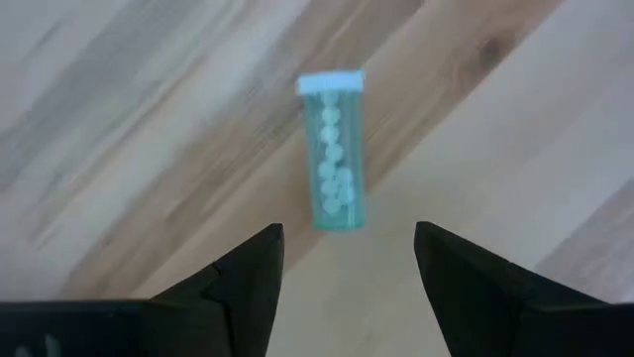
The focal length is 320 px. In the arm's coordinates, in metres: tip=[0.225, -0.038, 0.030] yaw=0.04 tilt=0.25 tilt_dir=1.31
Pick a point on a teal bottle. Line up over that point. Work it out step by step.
Teal bottle: at (335, 149)
Where the gripper would land: (338, 217)
Gap right in the picture ≈ -0.003 m
Gap up in the picture ≈ 0.029 m
Picture right, in the arm's axes = (cos(yaw), sin(yaw)) = (cos(0.04), sin(0.04)) = (0.999, 0.040)
Picture up, in the arm's axes = (-sin(yaw), cos(yaw)) = (-0.040, 0.999)
Move = gap right * picture right + gap up * picture up = -0.003 * (0.999, 0.040) + 0.029 * (-0.040, 0.999) = (-0.004, 0.029) m
Goal = tip + move = (0.225, -0.038) + (-0.004, 0.029) = (0.221, -0.009) m
Length of the move = sqrt((-0.004)^2 + 0.029^2) = 0.029 m
Lined up before the move (within 0.02 m)? 0.029 >= 0.02, so no
